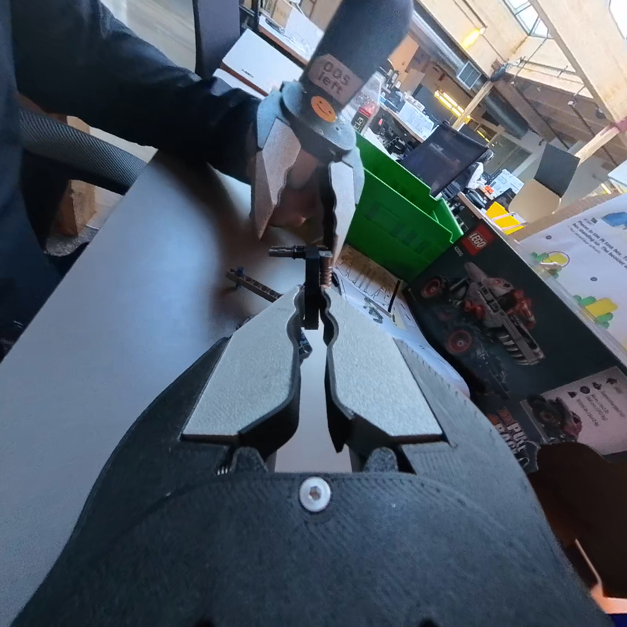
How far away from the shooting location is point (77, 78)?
10.44 inches

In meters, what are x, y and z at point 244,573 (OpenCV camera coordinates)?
(-0.011, 0.040, 0.041)

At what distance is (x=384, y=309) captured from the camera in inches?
13.64

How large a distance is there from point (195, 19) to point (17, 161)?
114.3cm

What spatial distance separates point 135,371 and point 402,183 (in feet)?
1.780

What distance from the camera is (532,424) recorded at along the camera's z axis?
0.247m

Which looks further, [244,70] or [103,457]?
[244,70]

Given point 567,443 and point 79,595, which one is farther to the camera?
point 567,443

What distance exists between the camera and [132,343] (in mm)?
168

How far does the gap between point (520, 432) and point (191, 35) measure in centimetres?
523.6

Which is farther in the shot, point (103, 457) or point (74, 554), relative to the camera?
point (103, 457)

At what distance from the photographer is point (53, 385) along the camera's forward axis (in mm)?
136

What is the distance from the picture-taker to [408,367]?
8.4 centimetres

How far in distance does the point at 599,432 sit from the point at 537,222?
34.8cm

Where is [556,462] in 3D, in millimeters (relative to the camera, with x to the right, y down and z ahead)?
(218, 134, 235)

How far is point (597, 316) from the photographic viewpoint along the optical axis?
33.2 centimetres

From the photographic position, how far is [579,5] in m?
3.808
